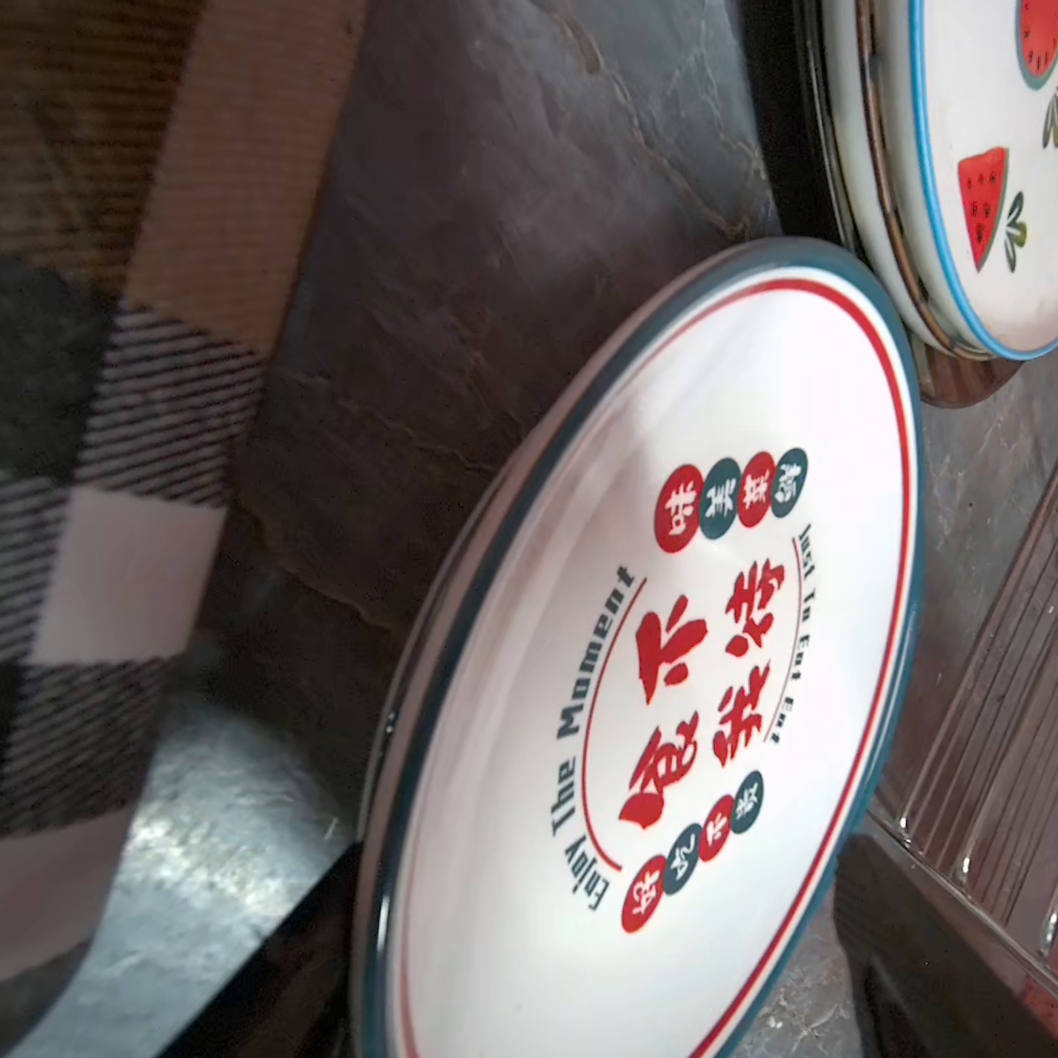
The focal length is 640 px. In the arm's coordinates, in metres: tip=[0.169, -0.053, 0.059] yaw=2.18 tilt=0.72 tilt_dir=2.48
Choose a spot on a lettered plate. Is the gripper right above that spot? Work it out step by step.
Lettered plate: at (651, 676)
Spot straight below the gripper: (499, 774)
Error right in the image ≈ 0.046 m
Error up in the image ≈ 0.000 m
Image right, in the arm's axes = (cos(yaw), sin(yaw)) = (cos(2.18), sin(2.18)) = (-0.572, 0.820)
Image up, in the arm's axes = (-sin(yaw), cos(yaw)) = (-0.820, -0.572)
Move = error right · image right + error up · image up = 0.046 · (-0.572, 0.820) + 0.000 · (-0.820, -0.572) = (-0.026, 0.038) m
New position = tip + move = (0.169, -0.053) + (-0.026, 0.038) = (0.143, -0.015) m
Distance to move = √((-0.026)² + 0.038²) = 0.046 m
Lined up (within 0.02 m)? 0.046 ≥ 0.02, so no
